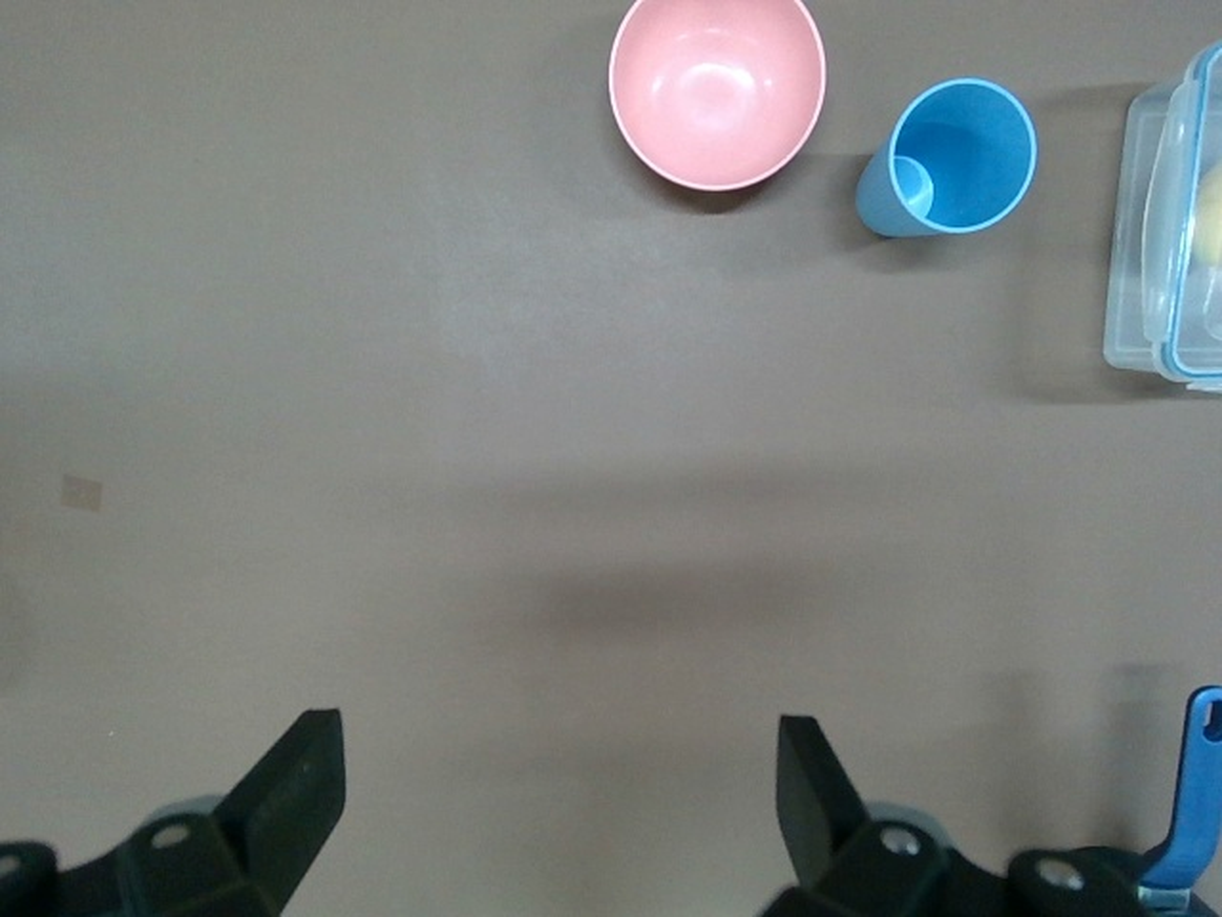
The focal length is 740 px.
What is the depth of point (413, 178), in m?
0.518
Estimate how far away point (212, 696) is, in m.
0.575
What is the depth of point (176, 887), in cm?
9.5
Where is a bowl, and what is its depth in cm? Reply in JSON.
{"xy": [718, 81], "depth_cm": 49.6}
